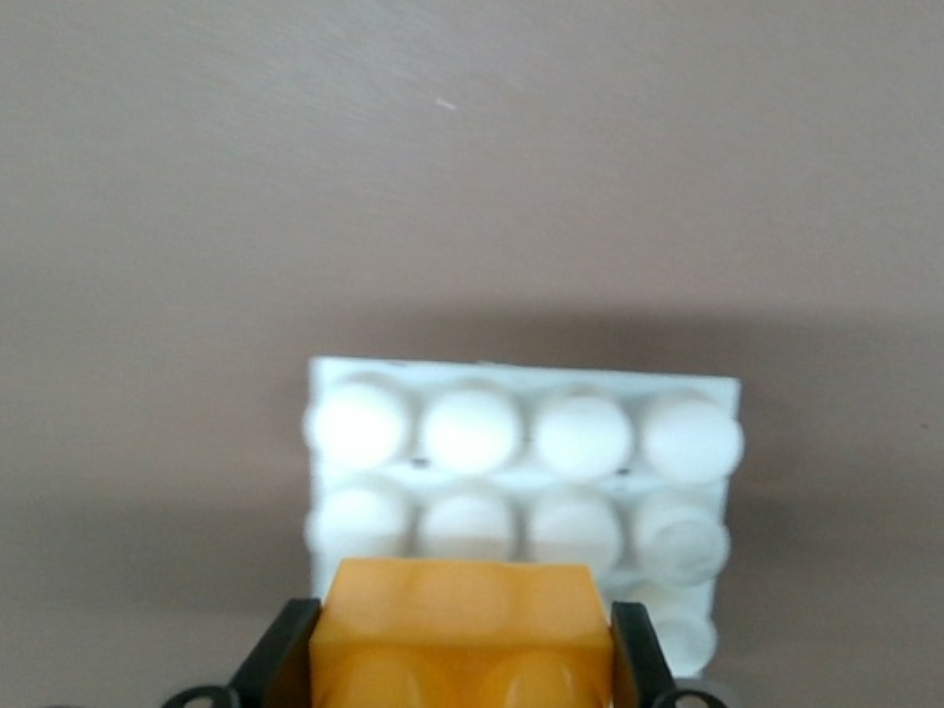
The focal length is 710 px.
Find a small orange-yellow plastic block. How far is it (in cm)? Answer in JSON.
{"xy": [454, 667], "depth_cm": 14.1}
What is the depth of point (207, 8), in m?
0.19
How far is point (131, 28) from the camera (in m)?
0.20
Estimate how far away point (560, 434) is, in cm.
20.2
